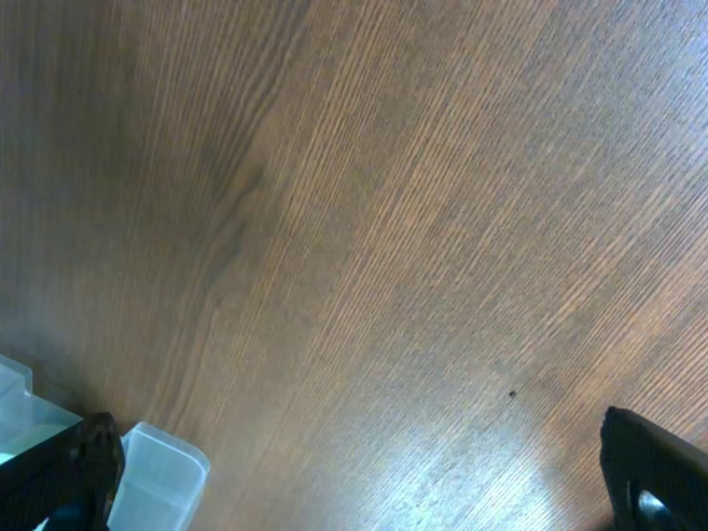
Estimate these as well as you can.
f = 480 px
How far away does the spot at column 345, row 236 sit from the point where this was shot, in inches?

I'd estimate 10.8 in.

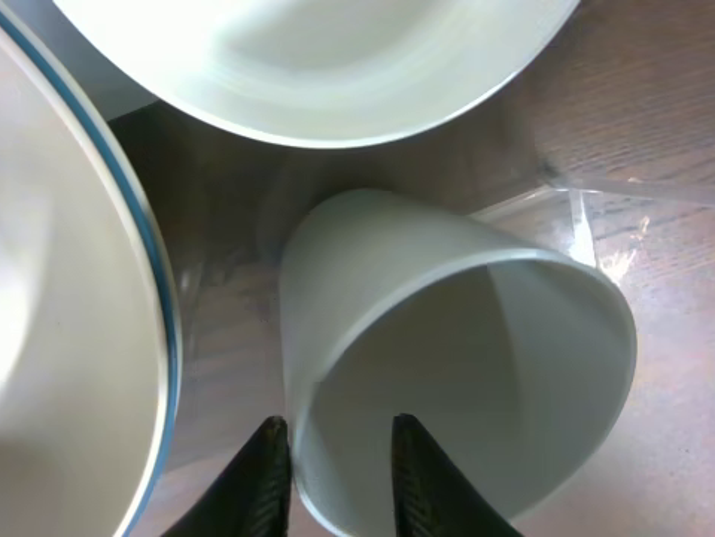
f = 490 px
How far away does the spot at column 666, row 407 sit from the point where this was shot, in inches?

I'd estimate 9.9 in.

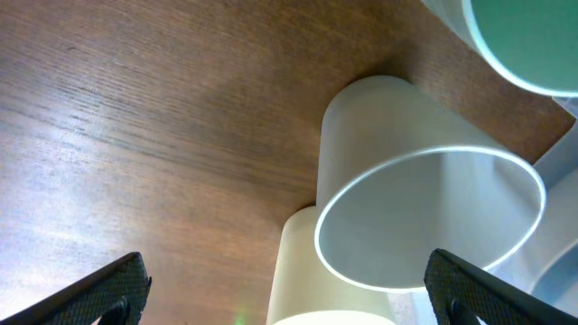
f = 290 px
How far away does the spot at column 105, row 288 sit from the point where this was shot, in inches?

I'd estimate 2.9 in.

